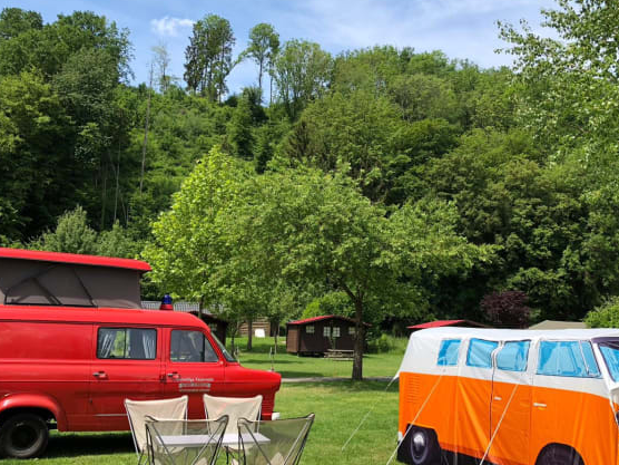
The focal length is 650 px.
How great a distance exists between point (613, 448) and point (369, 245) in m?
14.8

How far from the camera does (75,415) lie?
9.52 meters

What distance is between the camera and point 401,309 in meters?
23.2

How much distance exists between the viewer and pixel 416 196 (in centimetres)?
6063

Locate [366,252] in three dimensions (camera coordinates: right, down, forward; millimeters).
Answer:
(1852, 646, 20770)

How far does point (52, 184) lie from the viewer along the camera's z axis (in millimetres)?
61297

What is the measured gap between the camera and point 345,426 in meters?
12.7

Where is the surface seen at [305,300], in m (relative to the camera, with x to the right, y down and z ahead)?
(-0.28, 5.07, 48.27)

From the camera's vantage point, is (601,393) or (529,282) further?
(529,282)

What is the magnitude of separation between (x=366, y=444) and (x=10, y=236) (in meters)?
50.6

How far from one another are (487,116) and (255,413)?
68183 millimetres

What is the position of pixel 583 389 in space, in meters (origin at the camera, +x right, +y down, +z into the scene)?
(2.81, 1.61, 6.51)

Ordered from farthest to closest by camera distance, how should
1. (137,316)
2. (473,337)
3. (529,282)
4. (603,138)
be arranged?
(529,282)
(603,138)
(137,316)
(473,337)

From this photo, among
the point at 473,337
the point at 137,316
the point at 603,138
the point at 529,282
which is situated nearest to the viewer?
the point at 473,337

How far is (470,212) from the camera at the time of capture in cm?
5560

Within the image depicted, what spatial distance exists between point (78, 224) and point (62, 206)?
1470 cm

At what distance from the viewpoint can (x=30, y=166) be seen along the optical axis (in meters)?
58.1

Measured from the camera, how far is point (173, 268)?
97.3 feet

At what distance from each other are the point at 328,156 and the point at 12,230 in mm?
28963

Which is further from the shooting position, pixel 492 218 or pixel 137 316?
pixel 492 218

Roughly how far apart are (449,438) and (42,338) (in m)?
6.00

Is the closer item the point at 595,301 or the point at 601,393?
the point at 601,393

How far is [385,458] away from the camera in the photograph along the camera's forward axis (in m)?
9.77
